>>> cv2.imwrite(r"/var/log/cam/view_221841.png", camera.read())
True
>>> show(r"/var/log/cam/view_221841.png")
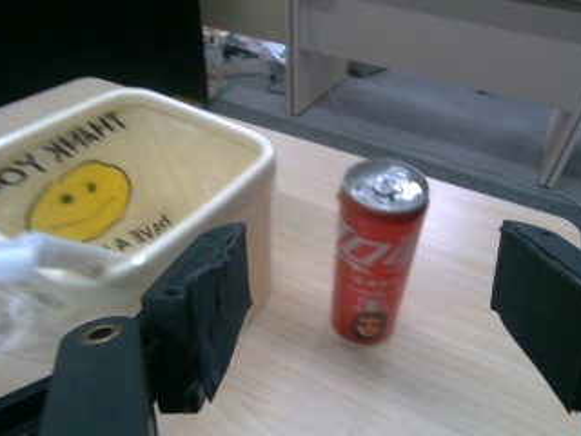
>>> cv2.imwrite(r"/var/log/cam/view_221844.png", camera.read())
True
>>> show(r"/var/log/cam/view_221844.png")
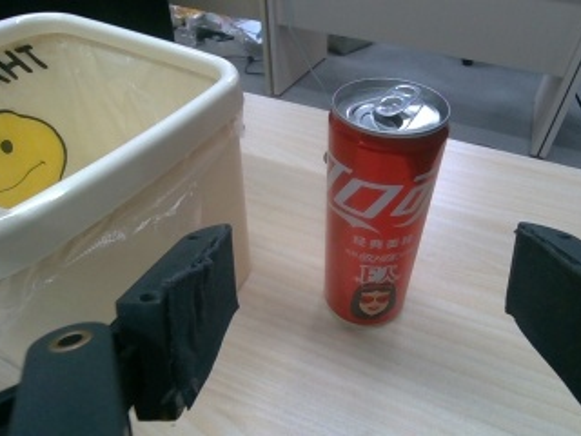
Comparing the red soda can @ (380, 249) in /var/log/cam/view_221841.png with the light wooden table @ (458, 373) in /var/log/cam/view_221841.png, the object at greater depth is the light wooden table.
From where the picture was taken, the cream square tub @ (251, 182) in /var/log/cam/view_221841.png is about 24 centimeters away.
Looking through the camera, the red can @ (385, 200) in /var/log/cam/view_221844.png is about 18 centimeters away.
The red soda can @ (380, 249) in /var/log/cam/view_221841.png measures 5 centimeters across.
